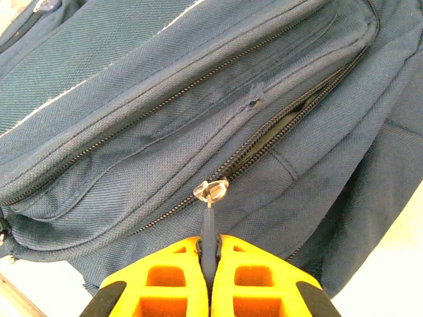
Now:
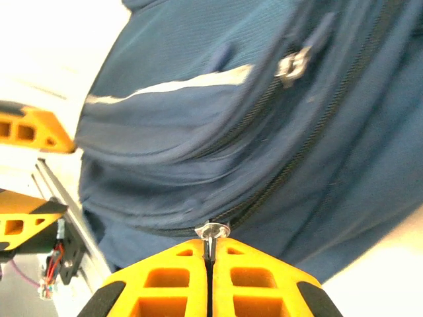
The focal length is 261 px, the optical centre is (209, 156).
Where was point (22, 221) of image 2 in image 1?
out of view
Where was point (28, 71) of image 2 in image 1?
out of view
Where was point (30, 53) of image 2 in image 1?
out of view
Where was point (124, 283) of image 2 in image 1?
on the gripper
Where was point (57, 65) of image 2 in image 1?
out of view
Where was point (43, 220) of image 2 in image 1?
out of view
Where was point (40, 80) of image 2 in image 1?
out of view
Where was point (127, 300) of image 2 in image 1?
on the gripper
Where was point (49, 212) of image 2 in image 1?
out of view
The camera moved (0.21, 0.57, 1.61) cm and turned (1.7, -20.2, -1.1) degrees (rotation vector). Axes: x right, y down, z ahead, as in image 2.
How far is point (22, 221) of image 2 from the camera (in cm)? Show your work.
Same point in image 1: out of view, so can't triangulate
Depth by eye ≈ 18.6 cm
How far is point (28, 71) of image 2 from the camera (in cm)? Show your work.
Same point in image 1: out of view, so can't triangulate
Depth by eye ≈ 62.0 cm
